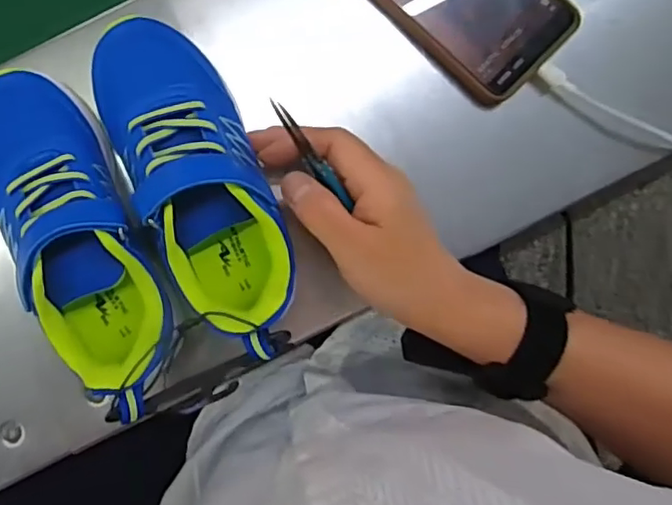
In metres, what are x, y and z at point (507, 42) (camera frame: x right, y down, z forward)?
(0.100, -0.130, 0.385)

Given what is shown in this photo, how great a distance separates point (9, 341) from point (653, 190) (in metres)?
1.14

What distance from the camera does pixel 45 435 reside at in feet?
1.18

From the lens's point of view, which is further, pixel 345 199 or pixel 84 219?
pixel 345 199

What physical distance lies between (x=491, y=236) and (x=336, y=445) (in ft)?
0.59

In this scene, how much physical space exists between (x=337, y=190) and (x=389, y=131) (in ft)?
0.28

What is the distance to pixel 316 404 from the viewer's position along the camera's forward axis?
0.35m

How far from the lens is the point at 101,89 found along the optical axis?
1.025 feet

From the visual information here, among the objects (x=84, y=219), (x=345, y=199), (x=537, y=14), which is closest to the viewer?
(x=84, y=219)

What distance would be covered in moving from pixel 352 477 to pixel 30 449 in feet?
0.71

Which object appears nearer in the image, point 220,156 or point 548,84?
point 220,156

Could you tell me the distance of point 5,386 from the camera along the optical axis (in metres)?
0.35

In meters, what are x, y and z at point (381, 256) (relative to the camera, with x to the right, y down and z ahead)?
(0.019, 0.000, 0.315)

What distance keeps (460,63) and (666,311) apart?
3.230ft

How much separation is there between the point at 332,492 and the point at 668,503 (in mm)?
116

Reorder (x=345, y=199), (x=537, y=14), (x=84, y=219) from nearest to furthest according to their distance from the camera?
(x=84, y=219) < (x=345, y=199) < (x=537, y=14)

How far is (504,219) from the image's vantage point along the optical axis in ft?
1.35

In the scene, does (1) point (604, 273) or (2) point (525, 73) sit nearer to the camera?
(2) point (525, 73)

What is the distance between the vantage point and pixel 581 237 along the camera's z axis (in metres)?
1.19

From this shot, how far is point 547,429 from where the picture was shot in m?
0.45

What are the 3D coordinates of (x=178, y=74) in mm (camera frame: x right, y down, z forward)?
(-89, -101, 317)

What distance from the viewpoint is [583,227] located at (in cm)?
118.2

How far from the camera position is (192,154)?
0.30 meters
